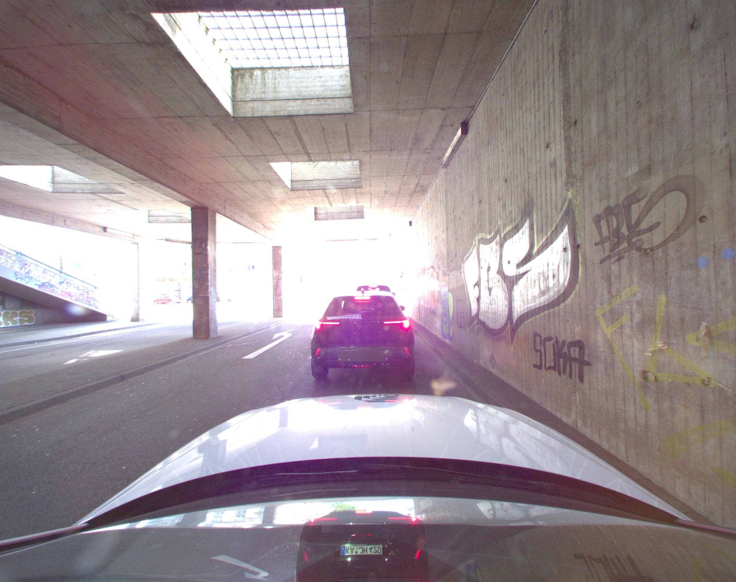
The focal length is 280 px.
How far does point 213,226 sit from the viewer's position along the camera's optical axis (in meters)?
8.87

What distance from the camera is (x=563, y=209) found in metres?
2.92

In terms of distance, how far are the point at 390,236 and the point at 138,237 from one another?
14470 millimetres

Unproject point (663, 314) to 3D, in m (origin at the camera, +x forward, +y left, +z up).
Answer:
(1.94, -2.05, -0.18)

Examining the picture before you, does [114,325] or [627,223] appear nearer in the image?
[627,223]

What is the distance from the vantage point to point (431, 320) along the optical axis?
955cm

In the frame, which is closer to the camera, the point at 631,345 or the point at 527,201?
the point at 631,345

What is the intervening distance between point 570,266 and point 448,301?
181 inches

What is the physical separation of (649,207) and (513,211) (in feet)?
6.47

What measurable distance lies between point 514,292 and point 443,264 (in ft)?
12.7

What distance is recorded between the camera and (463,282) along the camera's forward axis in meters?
6.11

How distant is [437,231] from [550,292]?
5.69 metres

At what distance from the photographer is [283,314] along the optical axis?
15.7 metres

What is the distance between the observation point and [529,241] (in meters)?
3.54

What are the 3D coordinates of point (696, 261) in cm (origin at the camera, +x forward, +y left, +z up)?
(174, -204, 17)

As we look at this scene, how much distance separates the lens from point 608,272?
2.39m

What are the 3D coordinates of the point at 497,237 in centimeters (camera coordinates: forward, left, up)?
(448, -201, 84)

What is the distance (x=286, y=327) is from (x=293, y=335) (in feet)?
8.01

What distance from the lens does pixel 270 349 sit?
737 centimetres

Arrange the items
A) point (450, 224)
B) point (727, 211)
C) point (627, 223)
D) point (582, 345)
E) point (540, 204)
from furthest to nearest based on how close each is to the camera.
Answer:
point (450, 224)
point (540, 204)
point (582, 345)
point (627, 223)
point (727, 211)

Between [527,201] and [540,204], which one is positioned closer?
[540,204]

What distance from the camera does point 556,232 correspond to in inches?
119

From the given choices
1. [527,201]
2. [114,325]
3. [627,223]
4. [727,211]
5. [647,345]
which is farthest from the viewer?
[114,325]
